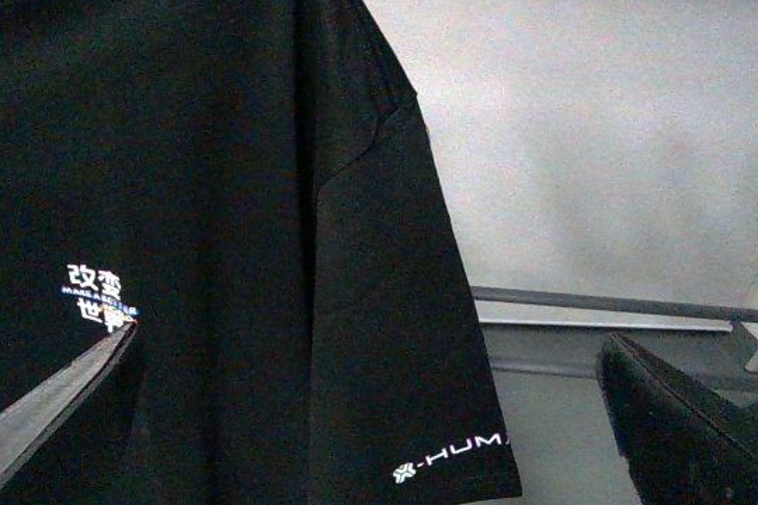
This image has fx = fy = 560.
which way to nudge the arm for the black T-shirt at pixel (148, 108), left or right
Left, judging by the image.
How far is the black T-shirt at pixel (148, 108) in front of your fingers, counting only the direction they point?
About 6.3 inches.
